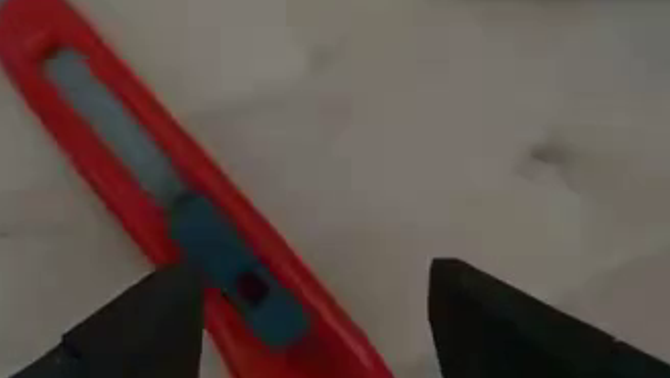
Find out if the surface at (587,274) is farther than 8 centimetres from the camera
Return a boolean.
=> true
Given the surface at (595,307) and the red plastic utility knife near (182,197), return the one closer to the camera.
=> red plastic utility knife near (182,197)
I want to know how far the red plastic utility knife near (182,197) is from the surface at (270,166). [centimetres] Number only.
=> 2.5
